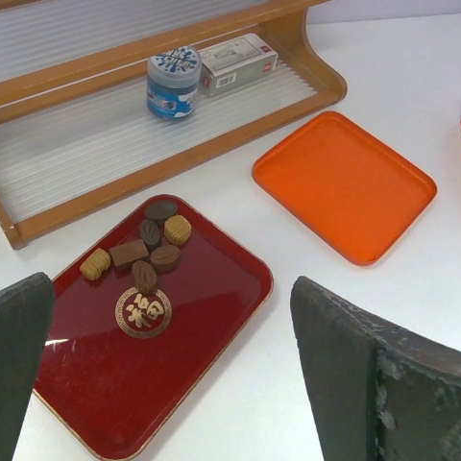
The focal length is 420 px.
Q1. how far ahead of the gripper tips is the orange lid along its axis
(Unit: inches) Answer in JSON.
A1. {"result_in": 12.1}

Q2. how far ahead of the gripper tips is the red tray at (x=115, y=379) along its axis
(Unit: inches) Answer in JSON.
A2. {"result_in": 2.1}

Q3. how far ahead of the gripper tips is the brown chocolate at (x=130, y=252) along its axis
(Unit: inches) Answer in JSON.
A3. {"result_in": 6.9}

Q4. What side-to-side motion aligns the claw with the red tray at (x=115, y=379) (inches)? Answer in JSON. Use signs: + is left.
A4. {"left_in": 2.4}

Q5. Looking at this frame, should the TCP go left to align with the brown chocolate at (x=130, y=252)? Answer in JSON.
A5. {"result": true}

